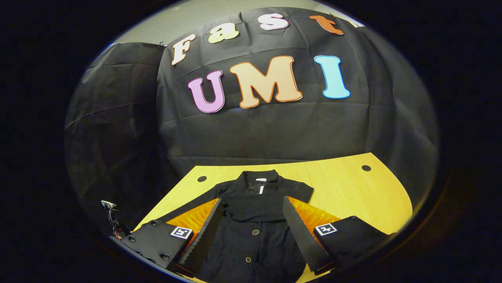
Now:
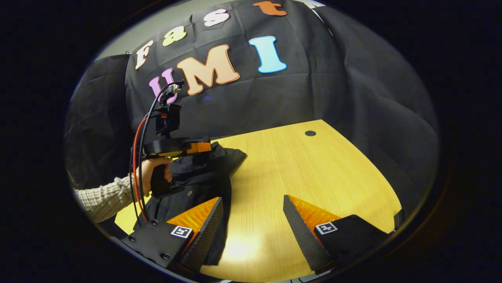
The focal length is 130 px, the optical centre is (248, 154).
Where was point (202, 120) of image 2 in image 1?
[251, 139]
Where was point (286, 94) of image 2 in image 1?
[346, 124]
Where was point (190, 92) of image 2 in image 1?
[242, 104]
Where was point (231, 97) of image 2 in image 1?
[290, 119]
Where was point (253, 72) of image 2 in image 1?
[317, 95]
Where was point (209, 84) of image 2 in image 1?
[267, 99]
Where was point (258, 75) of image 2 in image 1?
[322, 99]
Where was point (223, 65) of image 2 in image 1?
[286, 80]
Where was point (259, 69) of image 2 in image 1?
[324, 92]
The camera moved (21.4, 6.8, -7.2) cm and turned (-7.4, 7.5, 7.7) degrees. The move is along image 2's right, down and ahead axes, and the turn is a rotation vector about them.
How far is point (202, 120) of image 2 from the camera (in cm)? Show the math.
Match in image 1: (251, 139)
Lens distortion: too large to triangulate
Estimated depth ≈ 83.2 cm
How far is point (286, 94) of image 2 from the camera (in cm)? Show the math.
Match in image 1: (346, 124)
Lens distortion: too large to triangulate
Estimated depth ≈ 65.2 cm
